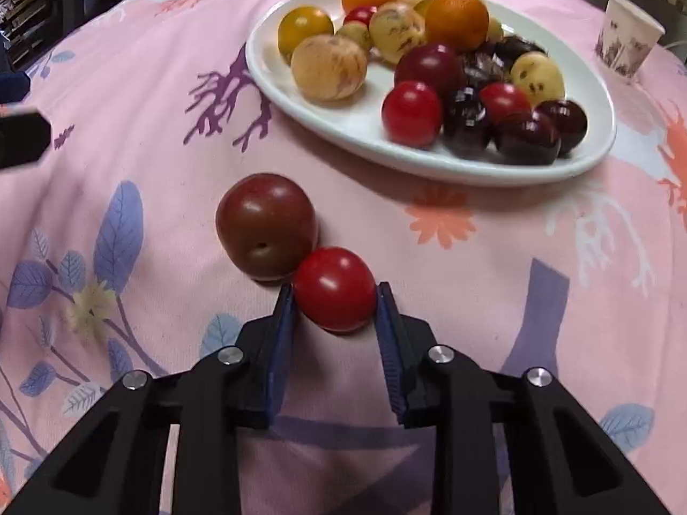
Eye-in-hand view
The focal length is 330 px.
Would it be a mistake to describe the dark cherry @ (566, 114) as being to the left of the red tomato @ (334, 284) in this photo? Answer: yes
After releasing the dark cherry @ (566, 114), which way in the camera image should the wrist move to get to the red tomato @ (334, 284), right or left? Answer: left
